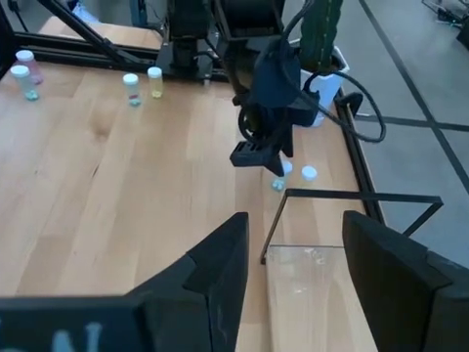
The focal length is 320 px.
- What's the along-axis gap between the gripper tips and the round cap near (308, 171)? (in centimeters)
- That'd be 41.8 cm.
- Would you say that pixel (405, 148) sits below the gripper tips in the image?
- No.
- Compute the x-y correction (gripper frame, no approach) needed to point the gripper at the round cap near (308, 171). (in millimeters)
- Move the gripper 55 mm right and 131 mm down.
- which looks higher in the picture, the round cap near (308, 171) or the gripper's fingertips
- In the picture, the round cap near (308, 171) appears higher than the gripper's fingertips.
